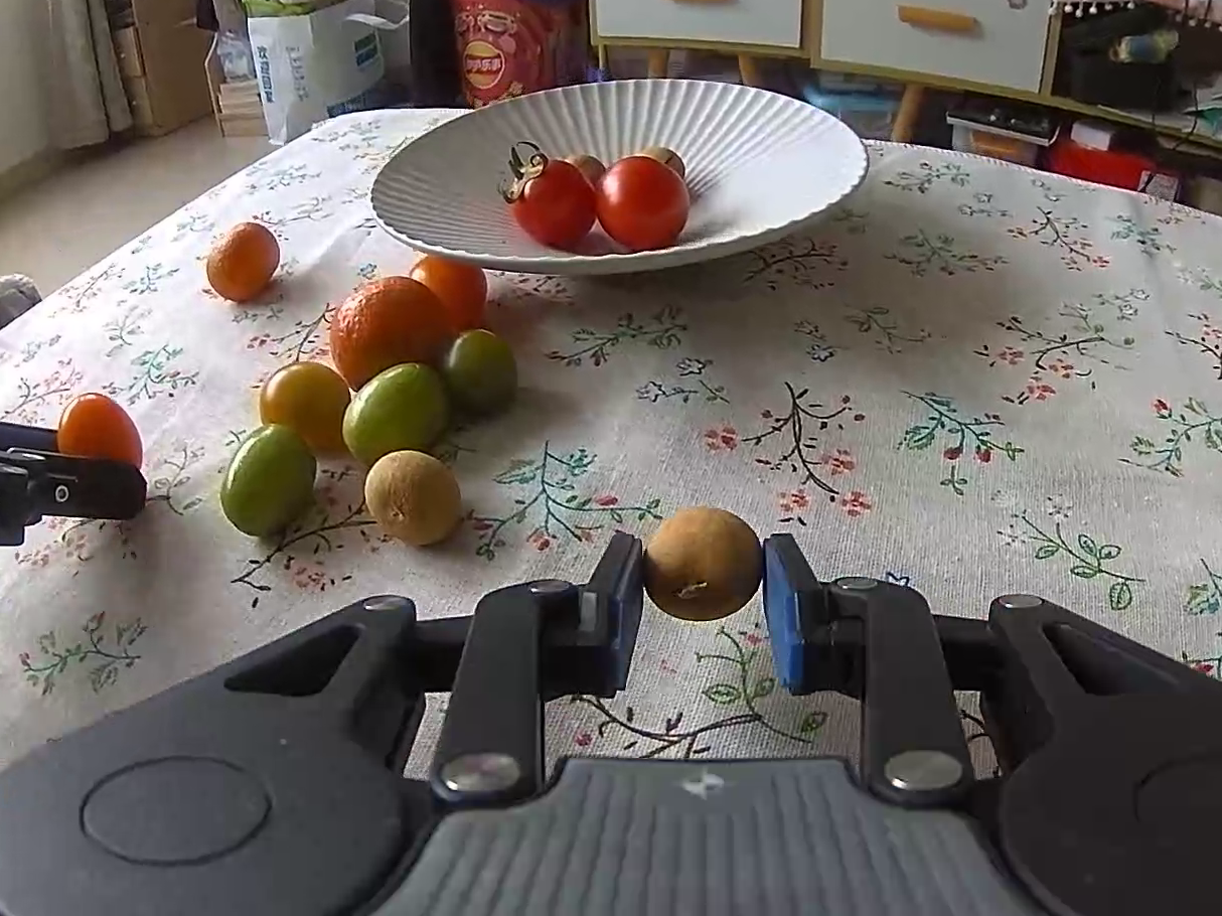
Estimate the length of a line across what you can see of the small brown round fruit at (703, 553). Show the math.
Actual size ≈ 2.2 cm
Endpoints: (703, 505), (703, 621)
Size in pixels = 621 − 505 = 116 px
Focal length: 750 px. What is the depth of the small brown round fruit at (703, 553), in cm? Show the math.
Distance = focal length × actual size / size in pixels = 750 × 2.2 / 116 = 14.2 cm
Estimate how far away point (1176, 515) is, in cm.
19.3
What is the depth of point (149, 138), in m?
1.689
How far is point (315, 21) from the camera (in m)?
1.299
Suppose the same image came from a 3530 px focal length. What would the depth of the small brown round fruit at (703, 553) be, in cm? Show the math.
Distance = focal length × actual size / size in pixels = 3530 × 2.2 / 116 = 66.9 cm
